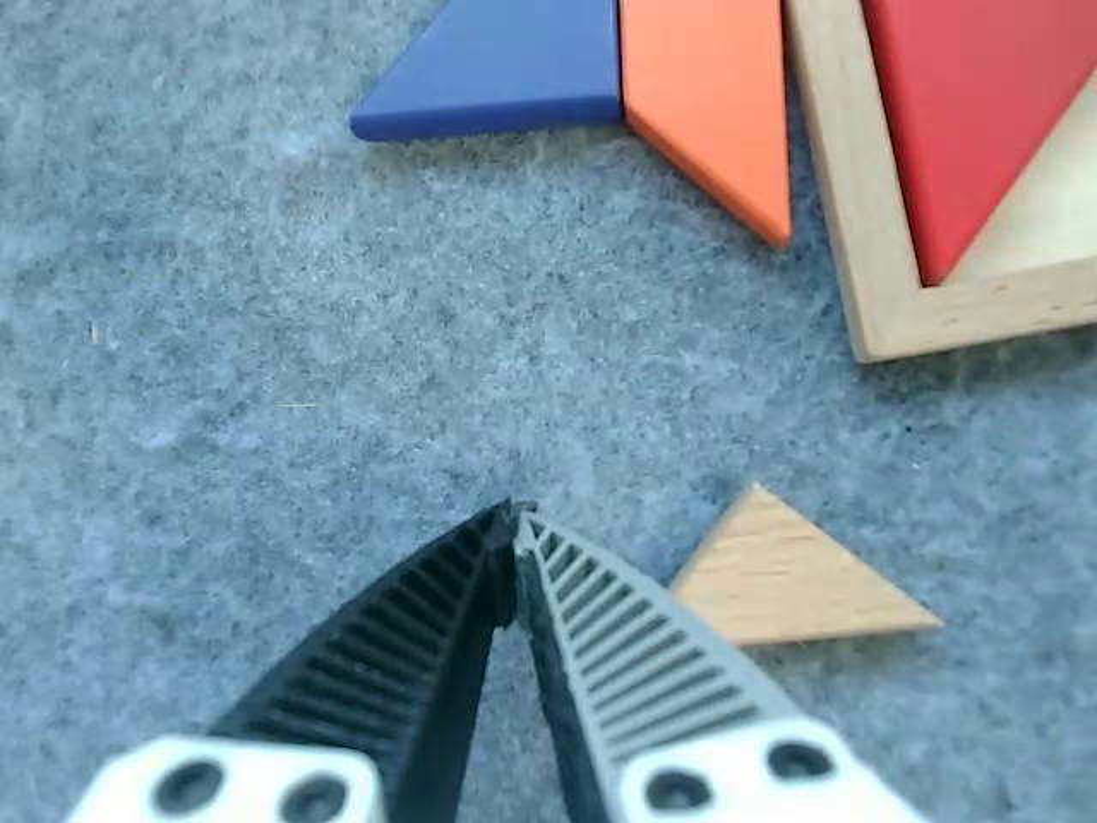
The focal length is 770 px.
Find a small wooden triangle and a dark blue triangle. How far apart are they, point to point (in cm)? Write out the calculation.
Small wooden triangle: at (791, 580), depth ≈ 11.5 cm
Dark blue triangle: at (496, 69), depth ≈ 12.6 cm
Difference across the image ≈ 9.2 cm
Depth difference = 12.6 − 11.5 = 1.1 cm
Total distance = √(difference across the image² + depth difference²) = √(9.2² + 1.1²) = 9.3 cm
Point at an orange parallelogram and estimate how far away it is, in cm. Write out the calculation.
Pixel: (712, 95)
Opposite edges: (630, 125), (786, 119)
Size in the image = √((786 − 630)² + (125 − 119)²) = 156 px
Actual size ≈ 2.4 cm
Distance from the camera = focal length × actual size ÷ size in the image = 770 × 2.4 ÷ 156 = 11.8 cm
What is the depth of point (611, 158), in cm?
12.9
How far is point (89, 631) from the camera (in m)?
0.137
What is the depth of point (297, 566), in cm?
13.2
